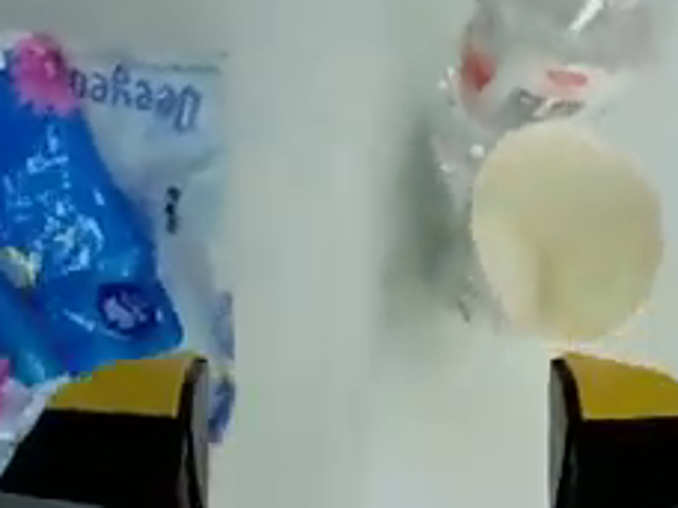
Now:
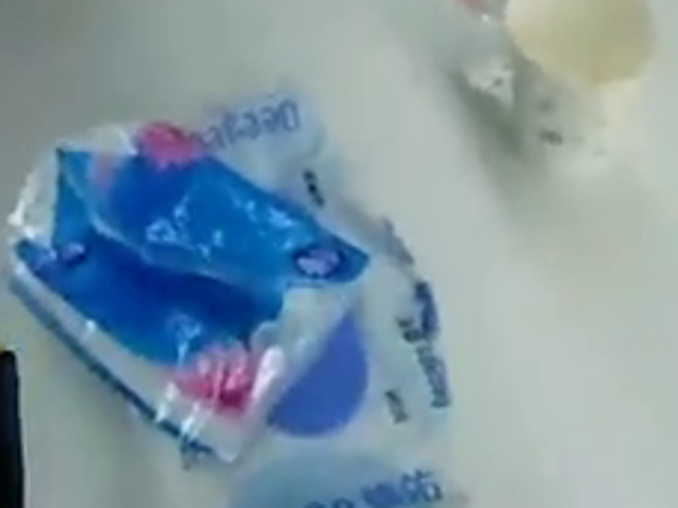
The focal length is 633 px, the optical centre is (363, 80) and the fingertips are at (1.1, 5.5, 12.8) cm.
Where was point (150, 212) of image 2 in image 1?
out of view
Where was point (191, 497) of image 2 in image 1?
out of view
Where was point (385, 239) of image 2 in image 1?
[214, 316]
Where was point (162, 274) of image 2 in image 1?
out of view
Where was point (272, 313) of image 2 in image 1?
[51, 344]
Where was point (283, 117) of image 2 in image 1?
[180, 108]
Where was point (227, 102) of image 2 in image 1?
[133, 50]
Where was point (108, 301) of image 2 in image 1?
out of view
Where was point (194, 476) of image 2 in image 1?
out of view
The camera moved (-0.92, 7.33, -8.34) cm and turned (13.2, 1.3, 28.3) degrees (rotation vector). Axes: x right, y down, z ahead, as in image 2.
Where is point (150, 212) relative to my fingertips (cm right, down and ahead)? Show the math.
Same point in image 1: out of view, so can't triangulate
Depth ≈ 24.7 cm
Right of the camera ≈ -8.8 cm
Down from the camera ≈ 5.5 cm
From the fingertips = (right, down, depth) − fingertips = (-8.8, 5.5, 24.7) − (1.1, 5.5, 12.8) = (-9.9, 0.0, 11.9) cm
If I closed now, would that point be between the fingertips? no
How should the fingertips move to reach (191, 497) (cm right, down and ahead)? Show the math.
Same point in image 1: out of view, so can't triangulate
Depth ≈ 18.4 cm
Right of the camera ≈ -6.2 cm
Down from the camera ≈ 15.0 cm
From the fingertips = (right, down, depth) − fingertips = (-6.2, 15.0, 18.4) − (1.1, 5.5, 12.8) = (-7.3, 9.5, 5.6) cm
If I closed now, would that point be between the fingertips? no
